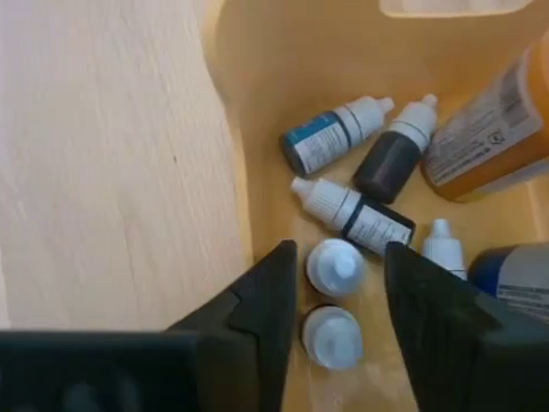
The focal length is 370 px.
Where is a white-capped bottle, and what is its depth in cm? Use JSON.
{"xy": [315, 143], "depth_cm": 13.7}
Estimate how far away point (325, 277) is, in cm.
11.1
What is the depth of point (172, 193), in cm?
15.1
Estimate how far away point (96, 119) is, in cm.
15.5
